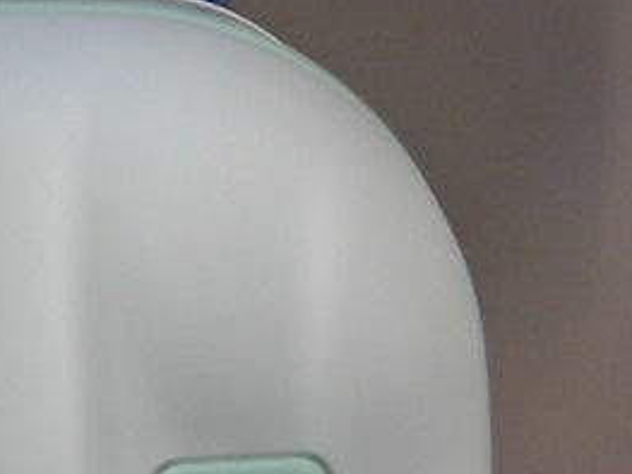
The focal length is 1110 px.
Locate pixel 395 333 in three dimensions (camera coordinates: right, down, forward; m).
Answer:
(0.011, 0.013, 0.157)

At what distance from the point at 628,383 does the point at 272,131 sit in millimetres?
230

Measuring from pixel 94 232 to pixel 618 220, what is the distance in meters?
0.225

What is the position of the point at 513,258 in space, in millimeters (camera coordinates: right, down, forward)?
(58, 6, 339)

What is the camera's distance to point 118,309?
14.9 cm

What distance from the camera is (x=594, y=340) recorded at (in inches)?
13.71

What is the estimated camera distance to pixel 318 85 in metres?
0.167

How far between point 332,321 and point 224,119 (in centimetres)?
3.1

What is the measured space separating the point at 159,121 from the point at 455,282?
0.050 metres

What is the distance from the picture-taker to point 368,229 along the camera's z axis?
0.157 metres

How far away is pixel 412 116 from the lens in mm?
325

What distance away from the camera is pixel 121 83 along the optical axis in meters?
0.152

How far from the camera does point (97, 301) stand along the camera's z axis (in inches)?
5.85

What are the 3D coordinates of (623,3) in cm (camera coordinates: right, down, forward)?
(8.6, -6.6, 32.3)

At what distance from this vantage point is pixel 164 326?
0.150 metres

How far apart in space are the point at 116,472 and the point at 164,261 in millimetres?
30

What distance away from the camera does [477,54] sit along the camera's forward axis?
0.322 meters
